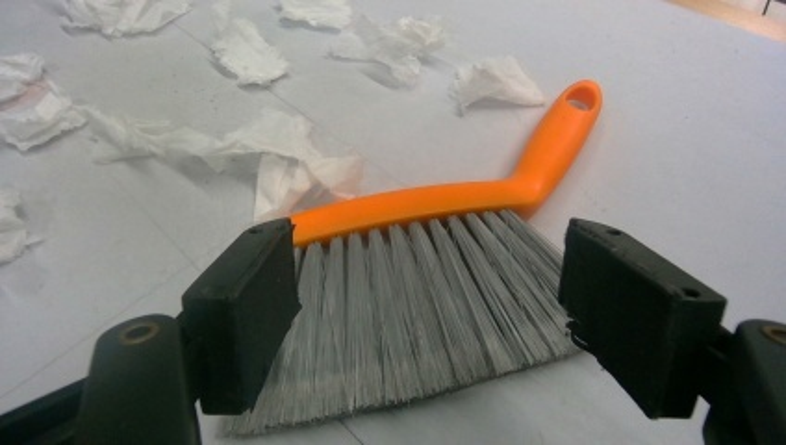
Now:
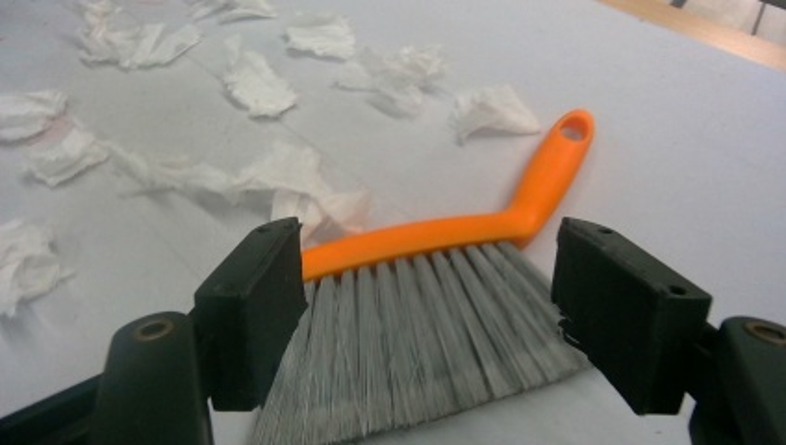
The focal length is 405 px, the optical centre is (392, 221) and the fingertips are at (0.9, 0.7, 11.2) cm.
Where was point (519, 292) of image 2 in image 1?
[524, 262]
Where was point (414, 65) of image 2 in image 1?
[412, 34]
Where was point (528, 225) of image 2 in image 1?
[533, 193]
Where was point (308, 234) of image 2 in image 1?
[296, 201]
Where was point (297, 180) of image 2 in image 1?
[285, 146]
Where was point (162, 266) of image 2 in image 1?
[138, 234]
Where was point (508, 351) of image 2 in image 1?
[511, 324]
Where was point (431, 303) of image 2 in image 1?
[427, 272]
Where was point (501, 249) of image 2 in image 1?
[504, 217]
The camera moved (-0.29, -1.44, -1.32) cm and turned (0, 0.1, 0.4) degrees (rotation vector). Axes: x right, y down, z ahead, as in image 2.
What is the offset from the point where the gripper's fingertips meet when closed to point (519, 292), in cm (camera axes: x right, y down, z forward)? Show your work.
Match in image 1: (524, 262)
Lens distortion: small
Without the rotation = (524, 262) rotated by (0, -0.1, -0.4) degrees = (524, 261)
Parallax in y = 261 - 292 = -31 px
Pixels from centre = 261 - 221 = 40 px
Depth = (focal length * move down - pixels from centre * move ahead) / parallax = (405 * (-1.44) - 40 * (-1.32)) / (-31) = (-583.2 - (-52.8)) / (-31) = -530.4 / (-31) = 17.1 cm
Right of the camera = (x - centre x) * depth / focal length = (519 - 392) * 17.1 / 405 = 5.4 cm
Down from the camera = (y - centre y) * depth / focal length = (292 - 221) * 17.1 / 405 = 3.0 cm
Offset = (right, down, depth) - fingertips = (5.4, 3.0, 17.1) - (0.9, 0.7, 11.2) = (4.5, 2.3, 5.9) cm
Between the fingers? no
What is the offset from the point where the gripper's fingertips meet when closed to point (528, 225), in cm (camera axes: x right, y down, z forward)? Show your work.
Match in image 1: (533, 193)
Lens distortion: small
Without the rotation = (533, 193) rotated by (0, -0.1, -0.4) degrees = (532, 192)
Parallax in y = 192 - 225 = -33 px
Pixels from centre = 192 - 221 = -29 px
Depth = (focal length * move down - pixels from centre * move ahead) / parallax = (405 * (-1.44) - (-29) * (-1.32)) / (-33) = (-583.2 - 38.28) / (-33) = -621.48 / (-33) = 18.8 cm
Right of the camera = (x - centre x) * depth / focal length = (528 - 392) * 18.8 / 405 = 6.3 cm
Down from the camera = (y - centre y) * depth / focal length = (225 - 221) * 18.8 / 405 = 0.2 cm
Offset = (right, down, depth) - fingertips = (6.3, 0.2, 18.8) - (0.9, 0.7, 11.2) = (5.4, -0.5, 7.6) cm
Between the fingers? no
